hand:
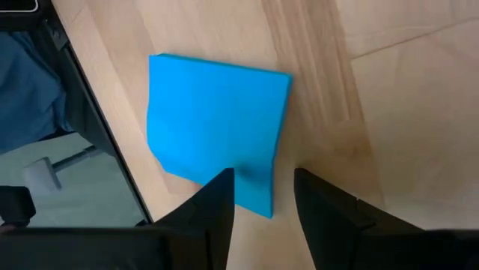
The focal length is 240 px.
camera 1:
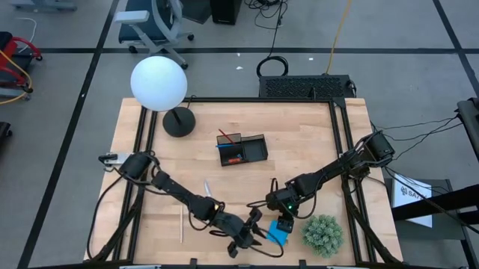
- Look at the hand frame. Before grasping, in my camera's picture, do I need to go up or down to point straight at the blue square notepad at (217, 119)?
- Up, in the camera frame.
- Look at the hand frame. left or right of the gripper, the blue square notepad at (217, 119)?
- I'm going with left.
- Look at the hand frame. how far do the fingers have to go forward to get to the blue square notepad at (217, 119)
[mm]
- I'd say 12 millimetres.
